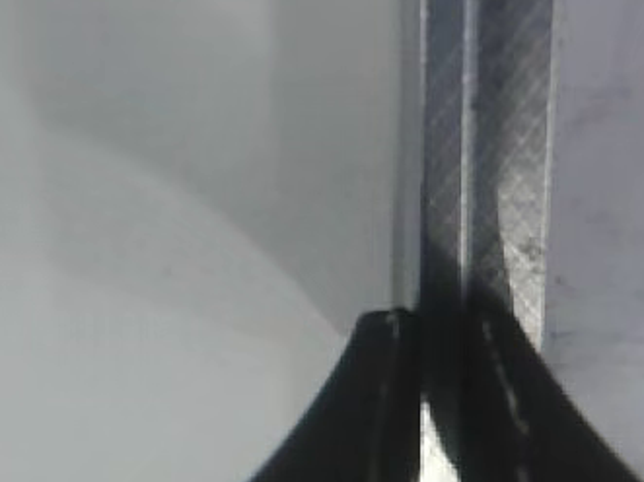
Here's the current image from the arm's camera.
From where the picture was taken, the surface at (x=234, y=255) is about 109 mm away.
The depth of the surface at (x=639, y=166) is 100 mm.
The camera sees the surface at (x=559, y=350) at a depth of 110 mm.
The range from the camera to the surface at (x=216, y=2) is 97 mm.
